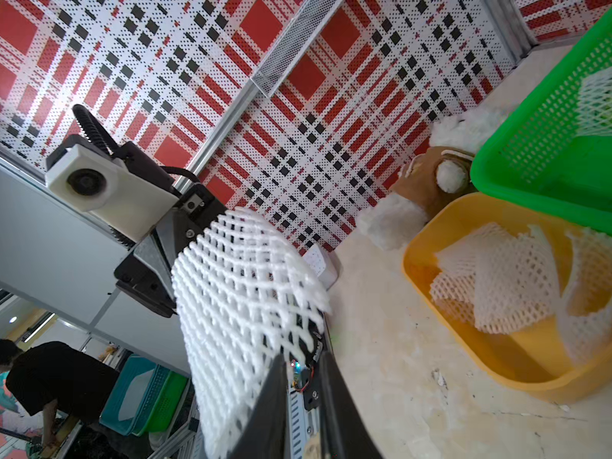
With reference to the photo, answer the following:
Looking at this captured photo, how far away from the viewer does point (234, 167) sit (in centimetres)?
67.9

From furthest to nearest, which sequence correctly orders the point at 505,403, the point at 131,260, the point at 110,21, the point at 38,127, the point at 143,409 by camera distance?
the point at 143,409 → the point at 38,127 → the point at 110,21 → the point at 505,403 → the point at 131,260

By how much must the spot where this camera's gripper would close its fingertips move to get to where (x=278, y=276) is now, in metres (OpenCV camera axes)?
(-0.009, -0.030, 0.017)

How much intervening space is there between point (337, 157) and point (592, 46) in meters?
0.464

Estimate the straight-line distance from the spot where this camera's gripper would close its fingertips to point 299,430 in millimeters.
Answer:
459

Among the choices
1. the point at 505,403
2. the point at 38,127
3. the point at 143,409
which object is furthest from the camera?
the point at 143,409

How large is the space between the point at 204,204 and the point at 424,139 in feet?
2.217

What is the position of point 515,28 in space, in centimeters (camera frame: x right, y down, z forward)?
(48.9, -44.1, 61.4)

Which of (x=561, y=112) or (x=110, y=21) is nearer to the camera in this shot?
(x=561, y=112)

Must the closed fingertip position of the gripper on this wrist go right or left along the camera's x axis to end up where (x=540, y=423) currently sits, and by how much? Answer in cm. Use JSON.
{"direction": "right", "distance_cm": 23.0}

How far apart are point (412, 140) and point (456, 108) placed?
5.26 inches

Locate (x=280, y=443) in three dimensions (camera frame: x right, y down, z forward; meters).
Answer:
(-0.007, 0.059, 0.076)

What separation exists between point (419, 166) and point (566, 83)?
209 mm

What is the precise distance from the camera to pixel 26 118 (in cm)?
58.1

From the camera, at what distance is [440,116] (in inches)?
27.72

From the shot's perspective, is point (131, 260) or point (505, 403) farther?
point (505, 403)

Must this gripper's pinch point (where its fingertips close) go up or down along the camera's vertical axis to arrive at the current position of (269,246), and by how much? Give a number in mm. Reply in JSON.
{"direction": "up", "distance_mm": 41}

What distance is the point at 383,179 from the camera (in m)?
0.752

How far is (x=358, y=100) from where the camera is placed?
2.159ft

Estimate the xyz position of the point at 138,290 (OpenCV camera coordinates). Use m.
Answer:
(-0.145, 0.049, 0.218)

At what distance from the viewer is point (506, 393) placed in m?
0.290

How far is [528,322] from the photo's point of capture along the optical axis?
276 mm

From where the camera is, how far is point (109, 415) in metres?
1.134

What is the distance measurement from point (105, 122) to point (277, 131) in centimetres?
41.8

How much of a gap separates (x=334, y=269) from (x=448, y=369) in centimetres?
33.6

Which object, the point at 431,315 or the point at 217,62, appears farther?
the point at 217,62

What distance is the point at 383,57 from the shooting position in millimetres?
627
